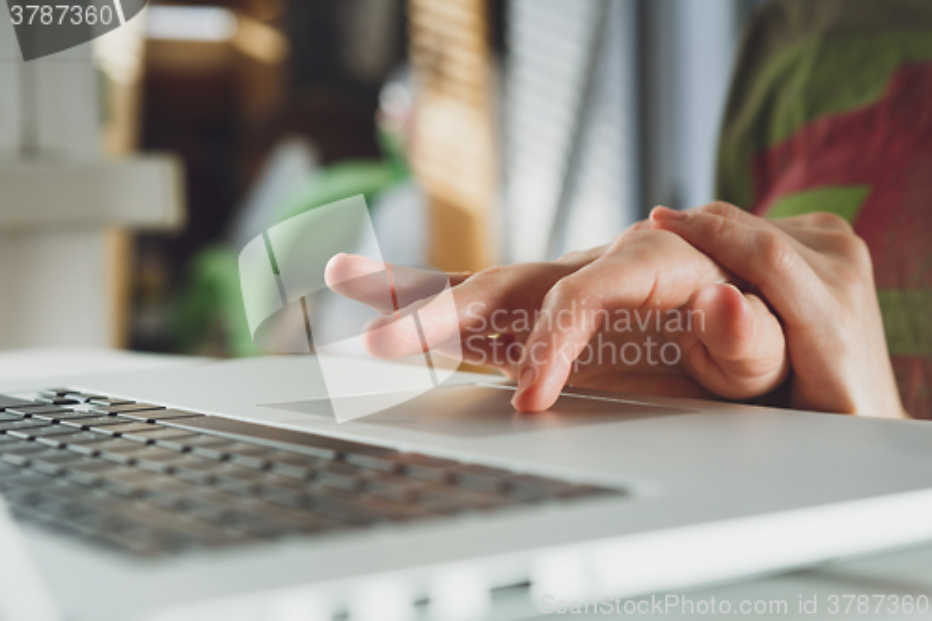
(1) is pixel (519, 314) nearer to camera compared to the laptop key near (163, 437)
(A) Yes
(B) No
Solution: (B) No
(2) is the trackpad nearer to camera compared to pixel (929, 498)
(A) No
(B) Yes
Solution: (A) No
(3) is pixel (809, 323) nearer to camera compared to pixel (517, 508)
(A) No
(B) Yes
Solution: (A) No
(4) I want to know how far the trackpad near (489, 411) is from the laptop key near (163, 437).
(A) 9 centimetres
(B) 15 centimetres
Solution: (A) 9 centimetres
